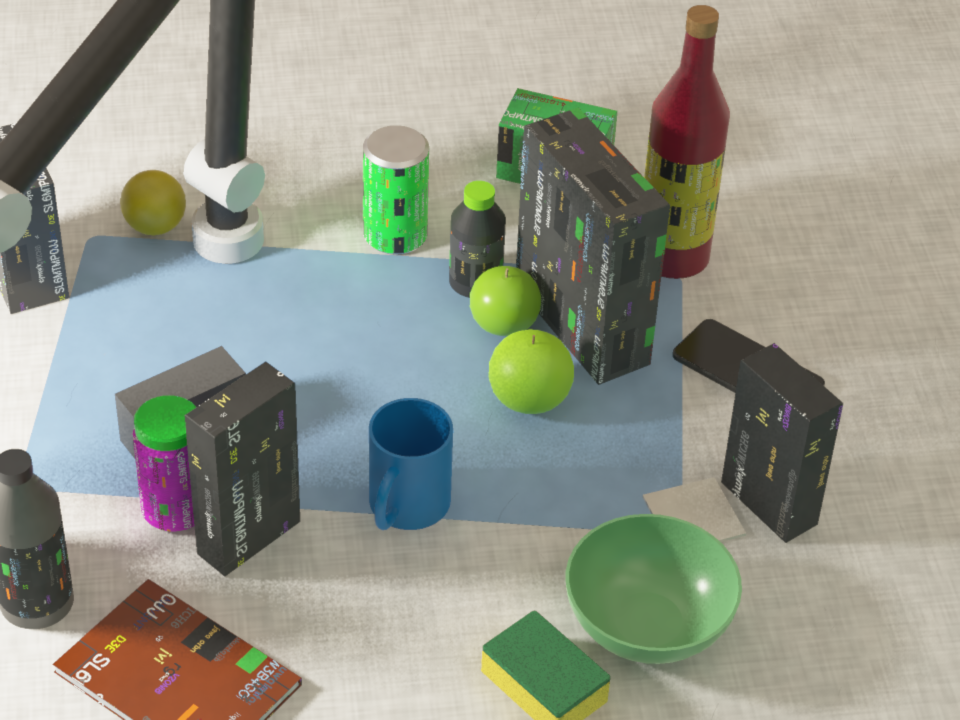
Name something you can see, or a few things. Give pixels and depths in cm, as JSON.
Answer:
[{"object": "bowl", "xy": [653, 587], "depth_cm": 197.4}, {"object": "book", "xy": [173, 664], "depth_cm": 188.9}]

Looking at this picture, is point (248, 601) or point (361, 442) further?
point (361, 442)

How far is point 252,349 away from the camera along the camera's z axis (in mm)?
2176

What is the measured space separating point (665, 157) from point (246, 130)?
1.343ft

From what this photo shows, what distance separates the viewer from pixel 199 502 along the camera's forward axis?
6.330 feet

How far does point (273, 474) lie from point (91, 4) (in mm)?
848

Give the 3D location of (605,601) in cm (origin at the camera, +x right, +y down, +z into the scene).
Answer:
(11.0, 21.2, 195.9)

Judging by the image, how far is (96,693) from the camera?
186.5 cm

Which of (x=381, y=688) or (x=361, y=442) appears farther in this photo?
(x=361, y=442)

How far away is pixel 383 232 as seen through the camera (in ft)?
7.401

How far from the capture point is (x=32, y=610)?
6.255 ft

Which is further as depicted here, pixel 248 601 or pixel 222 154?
pixel 222 154

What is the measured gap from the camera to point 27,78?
2466 mm

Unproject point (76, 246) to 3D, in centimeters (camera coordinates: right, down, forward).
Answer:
(-41.1, -11.6, 227.3)

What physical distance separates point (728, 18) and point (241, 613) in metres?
1.020

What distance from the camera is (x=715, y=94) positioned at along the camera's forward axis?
2.131 m

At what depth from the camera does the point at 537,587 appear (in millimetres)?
1976

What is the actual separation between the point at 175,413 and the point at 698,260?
23.57 inches
